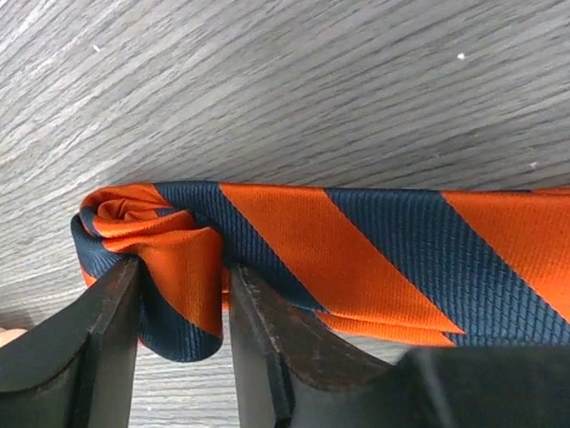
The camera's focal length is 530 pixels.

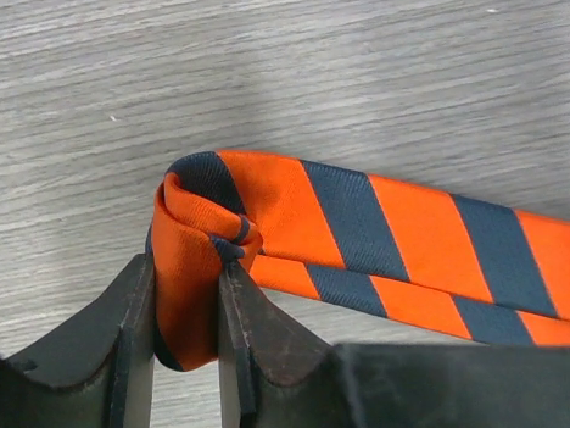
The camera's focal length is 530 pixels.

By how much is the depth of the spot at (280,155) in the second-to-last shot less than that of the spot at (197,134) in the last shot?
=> 2.1 inches
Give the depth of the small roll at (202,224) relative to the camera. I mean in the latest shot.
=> 5.1 inches
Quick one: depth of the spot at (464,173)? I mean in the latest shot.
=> 8.2 inches
